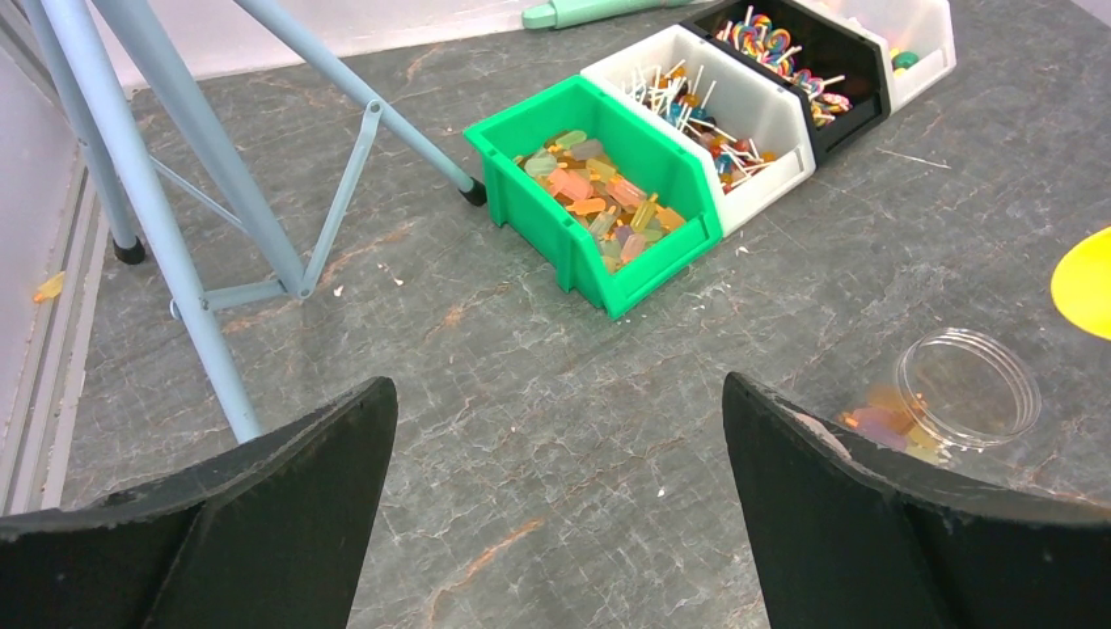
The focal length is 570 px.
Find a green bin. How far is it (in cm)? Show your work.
Position in the image: (573, 105)
Edges: (511, 107), (677, 270)
Span in the image = √((677 − 511)² + (270 − 107)²) = 233 px
True span ≈ 18.5 cm
Depth = focal length × true span / span in the image = 570 × 18.5 / 233 = 45.3 cm
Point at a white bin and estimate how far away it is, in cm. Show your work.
Position in the image: (753, 108)
Edges: (647, 38), (784, 193)
Span in the image = √((784 − 647)² + (193 − 38)²) = 207 px
True span ≈ 18.6 cm
Depth = focal length × true span / span in the image = 570 × 18.6 / 207 = 51.2 cm
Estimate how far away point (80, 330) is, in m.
0.43
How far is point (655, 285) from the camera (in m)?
0.42
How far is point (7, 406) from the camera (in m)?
0.41
